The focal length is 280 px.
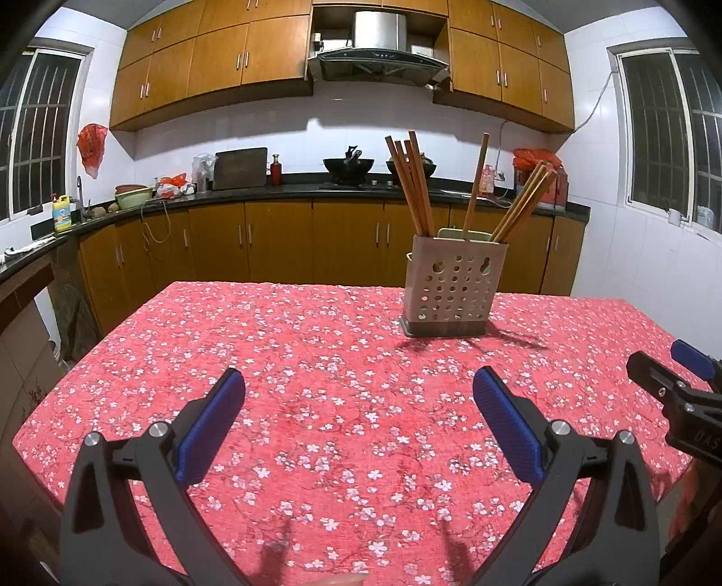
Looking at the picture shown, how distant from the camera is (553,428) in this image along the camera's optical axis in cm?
6.2

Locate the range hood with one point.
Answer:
(377, 50)

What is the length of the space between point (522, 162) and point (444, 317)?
82.09 inches

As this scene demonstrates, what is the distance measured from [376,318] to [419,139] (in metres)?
1.846

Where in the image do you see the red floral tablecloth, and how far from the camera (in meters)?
[293,361], 0.321 meters

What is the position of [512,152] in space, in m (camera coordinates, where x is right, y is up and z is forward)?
(1.262, 1.178, 1.827)

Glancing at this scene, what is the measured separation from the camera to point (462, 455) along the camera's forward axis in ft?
0.663

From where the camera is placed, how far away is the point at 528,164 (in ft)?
5.586

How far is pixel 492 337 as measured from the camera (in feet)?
1.263

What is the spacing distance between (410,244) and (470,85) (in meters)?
1.181

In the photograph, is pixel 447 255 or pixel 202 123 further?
pixel 202 123

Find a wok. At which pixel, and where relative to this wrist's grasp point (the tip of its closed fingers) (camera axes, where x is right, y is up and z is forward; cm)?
(348, 166), offset (-6.8, 77.4, 135.1)

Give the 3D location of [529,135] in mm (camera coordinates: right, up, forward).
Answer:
(1456, 1369, 1762)

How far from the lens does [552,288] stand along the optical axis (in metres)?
1.693

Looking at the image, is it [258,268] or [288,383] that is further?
[258,268]

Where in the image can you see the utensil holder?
(454, 289)

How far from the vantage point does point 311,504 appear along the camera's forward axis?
15.9 centimetres

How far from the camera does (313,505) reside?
159mm

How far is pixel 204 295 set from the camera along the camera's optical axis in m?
0.475

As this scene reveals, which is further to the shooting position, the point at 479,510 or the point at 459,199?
the point at 459,199

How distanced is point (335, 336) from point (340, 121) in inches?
73.28
